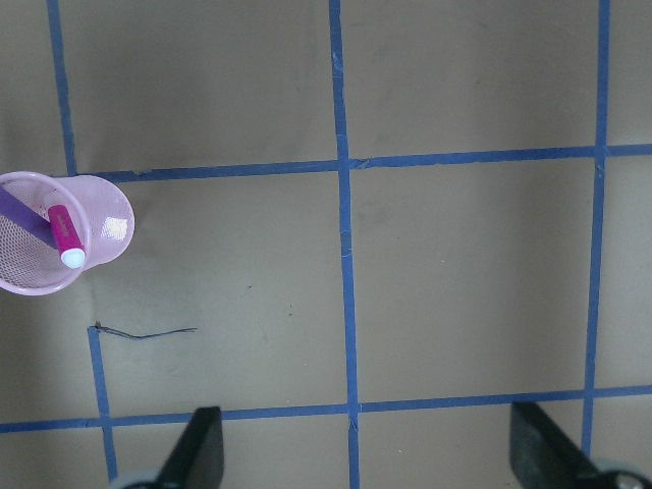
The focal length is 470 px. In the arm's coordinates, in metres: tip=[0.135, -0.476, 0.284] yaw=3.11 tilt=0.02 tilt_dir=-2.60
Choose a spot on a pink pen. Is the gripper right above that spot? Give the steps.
Pink pen: pixel (71, 250)
Where the gripper would land: (335, 275)
Offset right in the picture ≈ -0.185 m
Offset up in the picture ≈ 0.041 m
Picture right, in the arm's axes = (cos(yaw), sin(yaw)) = (cos(3.11), sin(3.11)) = (-1.000, 0.032)
Picture up, in the arm's axes = (-sin(yaw), cos(yaw)) = (-0.032, -1.000)
Move = offset right × picture right + offset up × picture up = -0.185 × (-1.000, 0.032) + 0.041 × (-0.032, -1.000) = (0.184, -0.047) m
Goal = tip + move = (0.135, -0.476) + (0.184, -0.047) = (0.319, -0.523) m
Distance to move = √(0.184² + (-0.047)²) = 0.190 m
Lined up (within 0.02 m)? 0.190 ≥ 0.02, so no
